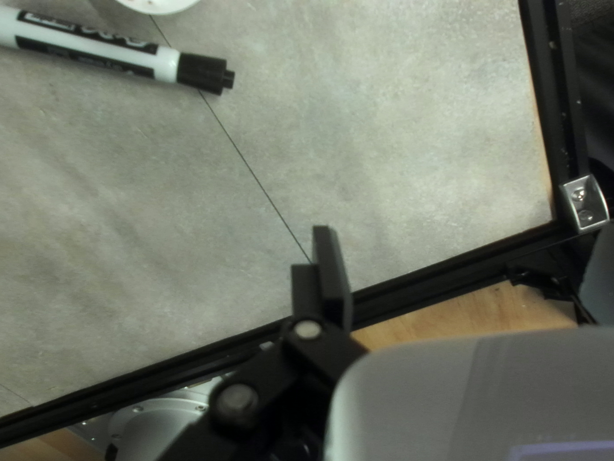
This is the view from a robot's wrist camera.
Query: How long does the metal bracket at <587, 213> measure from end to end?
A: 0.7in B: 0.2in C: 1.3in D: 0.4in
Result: C
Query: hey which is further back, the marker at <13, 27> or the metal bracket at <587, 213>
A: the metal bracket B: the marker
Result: A
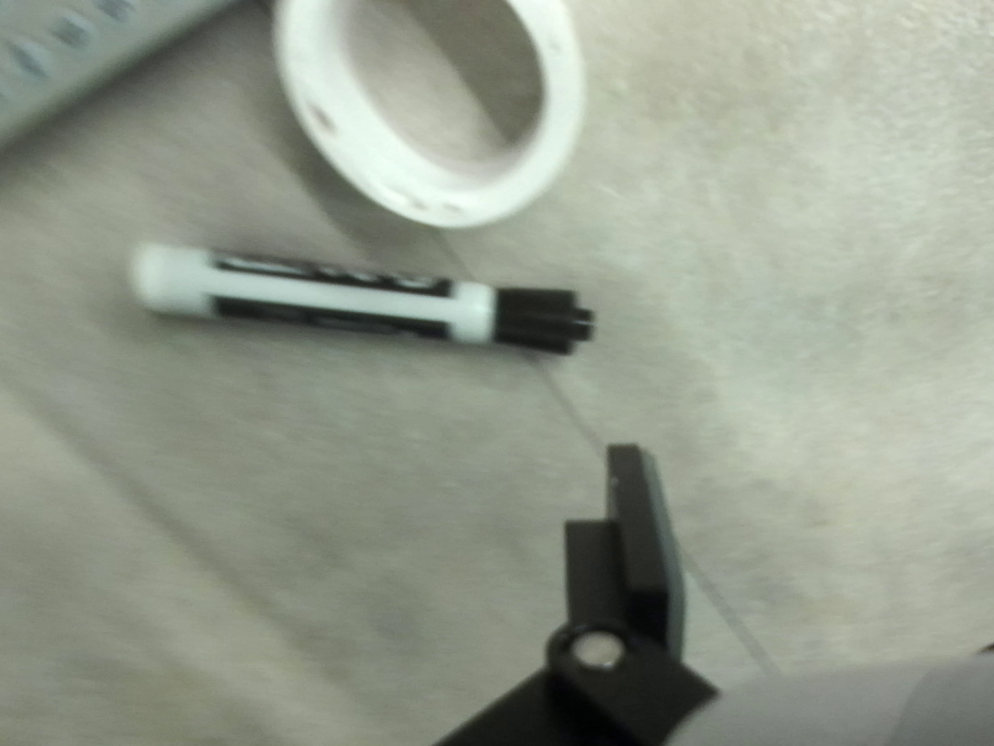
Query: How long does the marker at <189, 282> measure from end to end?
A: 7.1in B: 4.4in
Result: B
